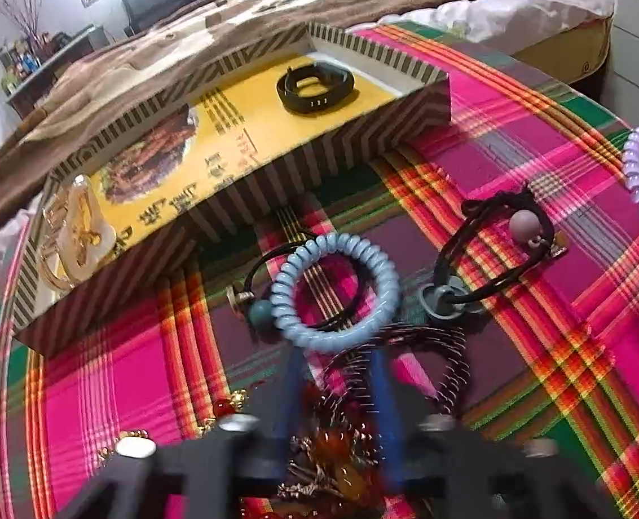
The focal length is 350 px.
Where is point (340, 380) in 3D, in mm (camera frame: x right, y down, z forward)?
(8, 48, 131)

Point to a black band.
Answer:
[316,89]

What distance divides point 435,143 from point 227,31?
77.3cm

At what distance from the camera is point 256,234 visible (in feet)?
0.624

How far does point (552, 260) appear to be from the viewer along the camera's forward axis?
133 millimetres

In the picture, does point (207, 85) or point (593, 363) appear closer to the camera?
point (593, 363)

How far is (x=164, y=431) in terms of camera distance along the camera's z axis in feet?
0.441

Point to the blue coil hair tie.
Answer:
(335, 292)

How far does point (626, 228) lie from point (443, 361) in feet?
0.416

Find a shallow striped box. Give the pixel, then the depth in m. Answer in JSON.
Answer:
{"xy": [343, 153], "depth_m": 0.186}

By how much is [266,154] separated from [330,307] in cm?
12.6

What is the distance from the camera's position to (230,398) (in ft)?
0.451

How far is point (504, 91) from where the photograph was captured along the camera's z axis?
0.218 meters

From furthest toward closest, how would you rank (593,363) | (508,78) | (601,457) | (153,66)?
(153,66) → (508,78) → (593,363) → (601,457)

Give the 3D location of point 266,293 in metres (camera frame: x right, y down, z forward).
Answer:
(-0.025, 0.016, 0.165)

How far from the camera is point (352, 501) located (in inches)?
3.86

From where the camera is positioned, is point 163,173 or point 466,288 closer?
point 466,288

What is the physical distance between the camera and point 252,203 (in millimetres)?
182

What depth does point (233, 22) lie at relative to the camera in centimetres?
78.1

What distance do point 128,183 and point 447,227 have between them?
25.5 centimetres
